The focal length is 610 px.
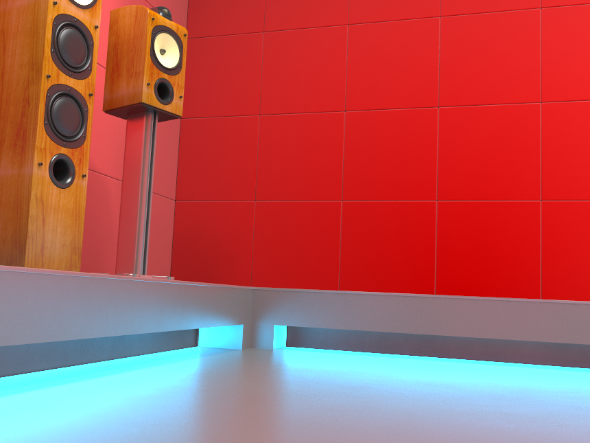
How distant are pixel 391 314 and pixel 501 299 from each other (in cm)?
41

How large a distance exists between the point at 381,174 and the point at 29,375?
222 cm

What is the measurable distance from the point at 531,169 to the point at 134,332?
2254 mm

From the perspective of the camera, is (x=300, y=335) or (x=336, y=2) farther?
(x=336, y=2)

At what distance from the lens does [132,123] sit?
7.61ft

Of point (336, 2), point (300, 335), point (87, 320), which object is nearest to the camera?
point (87, 320)

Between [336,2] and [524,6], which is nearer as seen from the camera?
[524,6]

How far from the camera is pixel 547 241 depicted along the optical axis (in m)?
3.03

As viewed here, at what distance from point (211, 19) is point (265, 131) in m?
0.80

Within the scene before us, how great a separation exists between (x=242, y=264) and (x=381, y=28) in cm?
152

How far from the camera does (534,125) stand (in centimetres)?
311

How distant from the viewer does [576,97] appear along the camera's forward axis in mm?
3078

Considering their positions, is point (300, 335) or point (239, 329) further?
point (300, 335)

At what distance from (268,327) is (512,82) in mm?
1805

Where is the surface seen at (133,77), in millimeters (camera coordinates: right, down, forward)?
(-597, -532, 2236)

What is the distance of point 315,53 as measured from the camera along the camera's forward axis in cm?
347

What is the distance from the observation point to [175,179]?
3.58 meters

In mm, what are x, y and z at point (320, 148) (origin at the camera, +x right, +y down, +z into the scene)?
(142, -404, 3391)

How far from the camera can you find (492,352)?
2.46 m

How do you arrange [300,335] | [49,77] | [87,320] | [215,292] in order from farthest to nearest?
[300,335], [215,292], [49,77], [87,320]

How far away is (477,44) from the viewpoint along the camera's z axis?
324cm

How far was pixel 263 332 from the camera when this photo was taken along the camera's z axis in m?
2.51

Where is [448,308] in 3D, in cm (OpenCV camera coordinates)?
(58, 33, 234)
